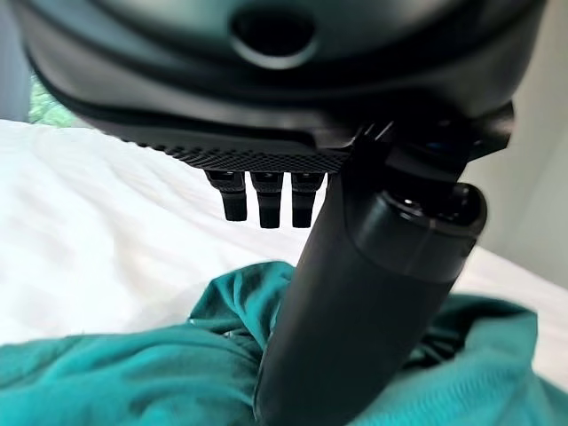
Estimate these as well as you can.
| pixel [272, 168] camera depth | 8.9cm. |
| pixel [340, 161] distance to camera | 7.7cm. |
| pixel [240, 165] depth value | 8.6cm. |
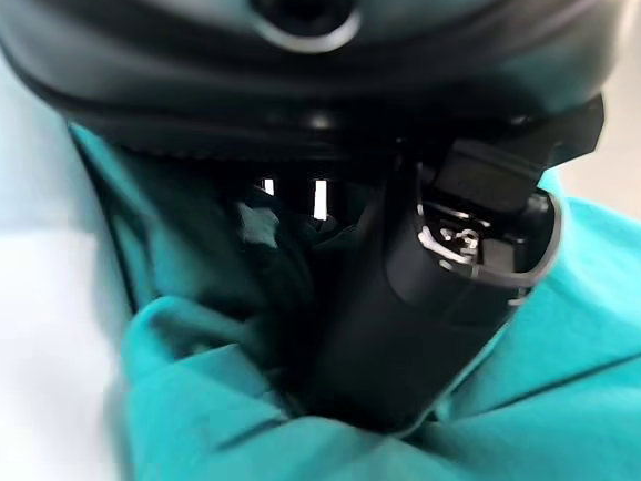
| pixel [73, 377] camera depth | 6.5cm. |
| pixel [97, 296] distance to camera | 7.5cm. |
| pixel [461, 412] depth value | 8.4cm. |
